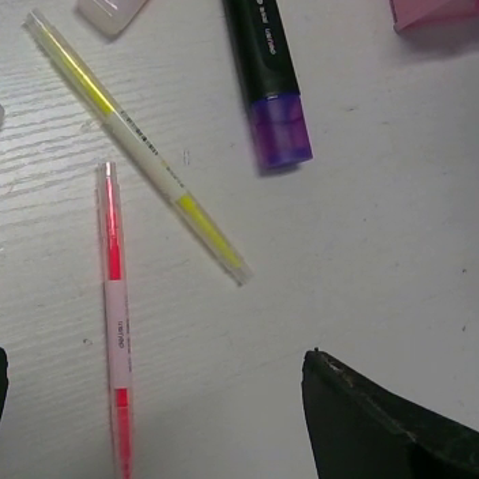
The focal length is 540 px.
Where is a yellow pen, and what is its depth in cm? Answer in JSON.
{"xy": [119, 123], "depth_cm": 23.8}
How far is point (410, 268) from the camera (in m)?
0.303
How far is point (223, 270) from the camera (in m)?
0.262
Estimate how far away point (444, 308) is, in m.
0.313
